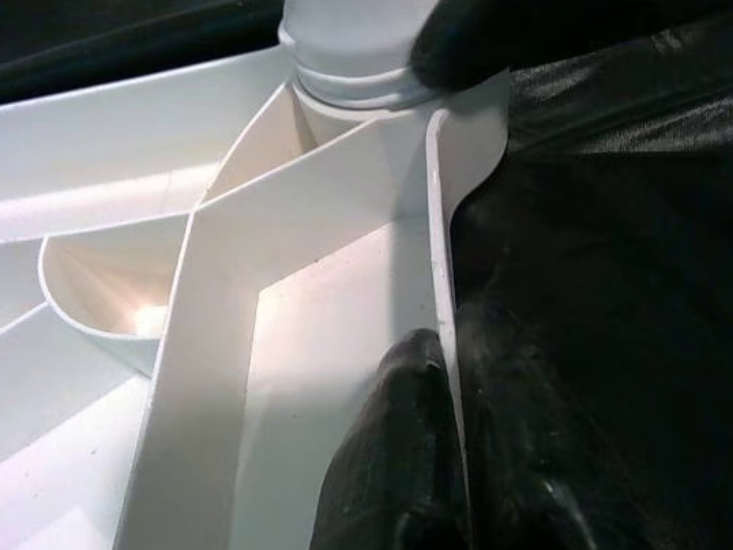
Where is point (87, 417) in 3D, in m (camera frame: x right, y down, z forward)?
(-0.077, 0.040, 0.157)

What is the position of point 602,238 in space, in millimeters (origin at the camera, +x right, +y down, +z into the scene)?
(62, -9, 143)

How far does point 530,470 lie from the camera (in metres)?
0.059

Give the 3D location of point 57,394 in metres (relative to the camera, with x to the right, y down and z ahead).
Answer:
(-0.083, 0.032, 0.154)

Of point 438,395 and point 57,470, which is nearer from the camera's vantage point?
point 438,395

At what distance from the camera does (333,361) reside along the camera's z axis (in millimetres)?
137

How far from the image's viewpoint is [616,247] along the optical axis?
0.462ft

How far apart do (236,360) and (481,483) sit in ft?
0.299

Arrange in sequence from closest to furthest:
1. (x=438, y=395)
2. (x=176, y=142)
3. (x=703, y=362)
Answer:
1. (x=438, y=395)
2. (x=703, y=362)
3. (x=176, y=142)

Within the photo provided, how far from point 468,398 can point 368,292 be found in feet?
0.244

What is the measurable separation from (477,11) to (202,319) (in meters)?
0.092

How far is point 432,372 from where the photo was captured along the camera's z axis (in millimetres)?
74

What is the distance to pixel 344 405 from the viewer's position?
0.127 metres

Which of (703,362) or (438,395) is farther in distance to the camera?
(703,362)

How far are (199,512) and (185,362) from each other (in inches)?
1.26

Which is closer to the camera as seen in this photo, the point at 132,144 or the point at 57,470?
the point at 57,470

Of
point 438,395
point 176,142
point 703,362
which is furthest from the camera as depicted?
point 176,142

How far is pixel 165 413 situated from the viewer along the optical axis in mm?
113

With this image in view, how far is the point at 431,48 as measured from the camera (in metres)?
0.118

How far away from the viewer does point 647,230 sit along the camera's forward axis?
0.142 metres

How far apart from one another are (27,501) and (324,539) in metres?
0.122

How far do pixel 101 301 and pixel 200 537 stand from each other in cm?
7.7

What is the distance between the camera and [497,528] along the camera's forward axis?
0.060m
